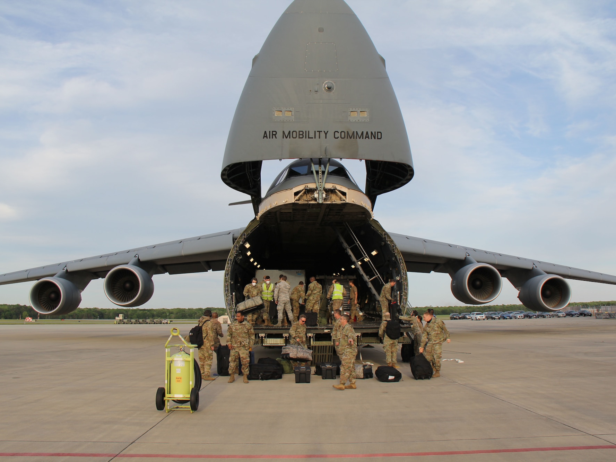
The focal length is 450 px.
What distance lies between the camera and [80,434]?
164 inches

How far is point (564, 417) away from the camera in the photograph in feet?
15.0

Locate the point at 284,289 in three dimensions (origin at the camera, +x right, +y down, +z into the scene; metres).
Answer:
(-0.50, 1.23, 9.60)

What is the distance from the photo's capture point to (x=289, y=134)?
815 cm

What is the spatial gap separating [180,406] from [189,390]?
0.20 metres

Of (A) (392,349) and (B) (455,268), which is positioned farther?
(B) (455,268)

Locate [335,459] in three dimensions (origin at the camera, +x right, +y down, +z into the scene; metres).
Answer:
(0.21, 1.75, 3.46)

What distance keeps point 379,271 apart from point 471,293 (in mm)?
3702

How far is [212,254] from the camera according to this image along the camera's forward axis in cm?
1384

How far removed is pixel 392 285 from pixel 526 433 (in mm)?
5300

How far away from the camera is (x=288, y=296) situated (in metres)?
9.57

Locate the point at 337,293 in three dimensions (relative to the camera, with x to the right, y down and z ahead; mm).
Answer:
(627, 1342, 9681)

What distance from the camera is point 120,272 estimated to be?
1324 cm

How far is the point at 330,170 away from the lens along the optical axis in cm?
956

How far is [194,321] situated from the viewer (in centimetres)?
4700

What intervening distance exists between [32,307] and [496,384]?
1328cm

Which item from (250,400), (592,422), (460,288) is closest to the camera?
(592,422)

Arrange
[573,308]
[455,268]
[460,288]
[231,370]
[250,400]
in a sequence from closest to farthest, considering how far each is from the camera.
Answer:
1. [250,400]
2. [231,370]
3. [460,288]
4. [455,268]
5. [573,308]

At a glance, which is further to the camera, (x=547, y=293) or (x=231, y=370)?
(x=547, y=293)

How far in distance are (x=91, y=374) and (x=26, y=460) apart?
471 centimetres

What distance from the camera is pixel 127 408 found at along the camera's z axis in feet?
17.1

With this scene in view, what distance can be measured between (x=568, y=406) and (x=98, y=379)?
6696 mm

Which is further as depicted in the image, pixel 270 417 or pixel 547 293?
pixel 547 293
